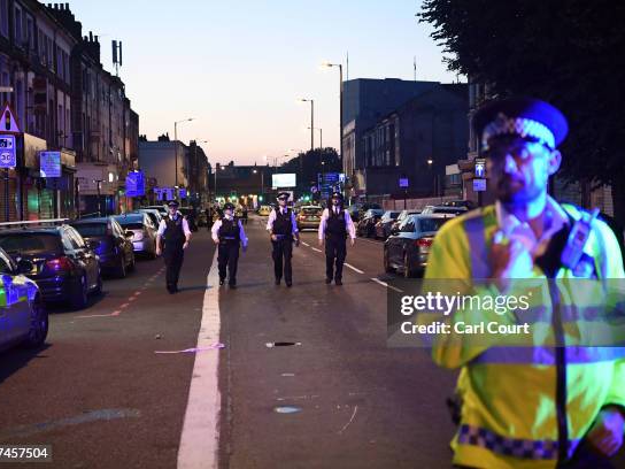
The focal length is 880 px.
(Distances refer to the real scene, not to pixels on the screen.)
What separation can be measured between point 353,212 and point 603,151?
40908 millimetres

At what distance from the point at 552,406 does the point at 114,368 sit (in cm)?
742

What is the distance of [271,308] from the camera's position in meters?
14.5

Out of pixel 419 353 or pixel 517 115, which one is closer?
pixel 517 115

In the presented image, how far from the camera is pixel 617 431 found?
2.57 m

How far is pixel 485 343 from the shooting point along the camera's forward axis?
262 centimetres

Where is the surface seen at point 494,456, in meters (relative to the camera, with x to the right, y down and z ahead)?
(0.54, 0.66, 2.58)

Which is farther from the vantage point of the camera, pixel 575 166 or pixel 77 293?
pixel 575 166

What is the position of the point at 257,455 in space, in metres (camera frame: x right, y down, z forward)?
(-0.37, 1.49, 5.92)

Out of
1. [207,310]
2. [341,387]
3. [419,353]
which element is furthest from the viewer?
[207,310]

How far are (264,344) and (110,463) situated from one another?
16.5ft

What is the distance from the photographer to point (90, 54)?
59.5 m

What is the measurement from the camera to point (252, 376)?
8.72 meters

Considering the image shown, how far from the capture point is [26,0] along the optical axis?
4039cm

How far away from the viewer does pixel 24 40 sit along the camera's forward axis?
1599 inches

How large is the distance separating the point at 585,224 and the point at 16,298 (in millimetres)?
8671

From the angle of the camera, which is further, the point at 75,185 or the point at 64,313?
the point at 75,185

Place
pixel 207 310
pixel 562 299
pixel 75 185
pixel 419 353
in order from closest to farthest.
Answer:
pixel 562 299 < pixel 419 353 < pixel 207 310 < pixel 75 185

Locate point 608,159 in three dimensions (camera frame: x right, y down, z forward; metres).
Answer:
(6.86, -1.75, 20.29)

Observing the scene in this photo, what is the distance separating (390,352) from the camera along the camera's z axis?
10091 millimetres

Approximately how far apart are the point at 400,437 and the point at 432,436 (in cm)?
24

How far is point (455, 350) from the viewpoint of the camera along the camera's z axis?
264 cm

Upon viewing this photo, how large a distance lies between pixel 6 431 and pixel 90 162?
4943 cm
